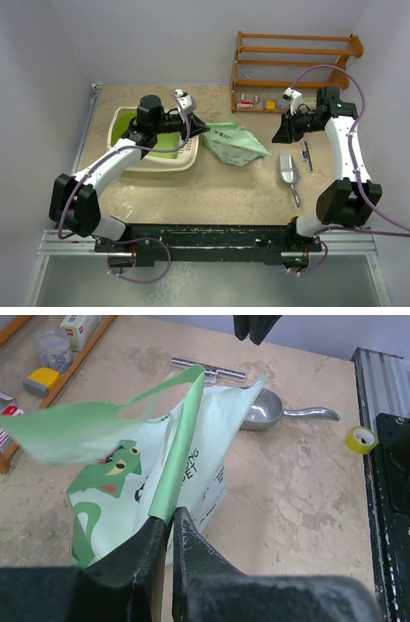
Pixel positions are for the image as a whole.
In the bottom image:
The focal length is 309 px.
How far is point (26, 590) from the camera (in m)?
0.032
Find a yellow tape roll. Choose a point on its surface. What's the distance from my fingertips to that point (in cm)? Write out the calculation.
Where the fingertips would meet: pixel (170, 514), depth ~ 14.8 cm
Yellow tape roll: pixel (362, 438), depth ~ 52.9 cm
Ahead = object depth - fingertip depth = 52.9 - 14.8 = 38.1 cm
Right of the fingertips ~ 31.1 cm
Down from the fingertips ~ -6.7 cm
Total distance = sqrt(ahead**2 + right**2 + down**2) = sqrt(38.1**2 + 31.1**2 + (-6.7)**2) = 49.6 cm
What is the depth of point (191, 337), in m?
0.657
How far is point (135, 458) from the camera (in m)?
0.333
